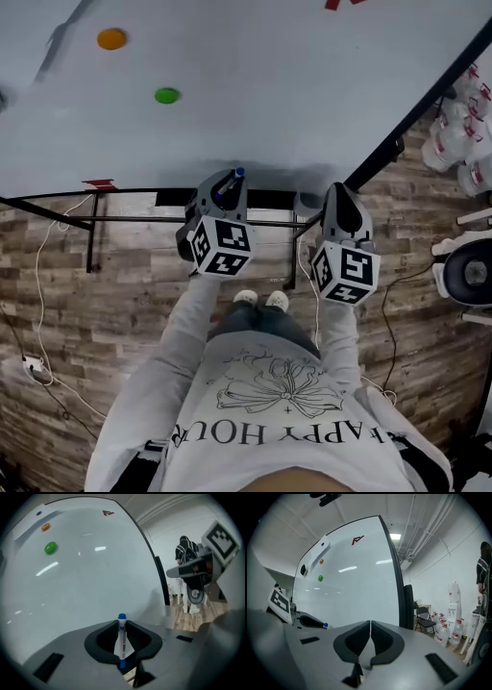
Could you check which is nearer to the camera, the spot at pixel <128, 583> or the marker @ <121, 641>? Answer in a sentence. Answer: The marker @ <121, 641> is in front.
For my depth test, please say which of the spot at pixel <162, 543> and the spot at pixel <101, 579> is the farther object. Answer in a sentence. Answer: The spot at pixel <162, 543>, it's more distant.
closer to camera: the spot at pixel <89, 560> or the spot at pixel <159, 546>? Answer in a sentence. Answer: That's the spot at pixel <89, 560>.
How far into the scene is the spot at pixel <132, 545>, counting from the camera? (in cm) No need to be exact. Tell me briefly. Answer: 17 cm, roughly.
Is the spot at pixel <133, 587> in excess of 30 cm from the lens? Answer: no
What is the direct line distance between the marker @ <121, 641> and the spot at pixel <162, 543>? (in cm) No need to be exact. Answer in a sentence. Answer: My estimate is 257 cm.
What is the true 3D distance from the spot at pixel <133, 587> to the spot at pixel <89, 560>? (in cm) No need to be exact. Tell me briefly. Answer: About 13 cm.
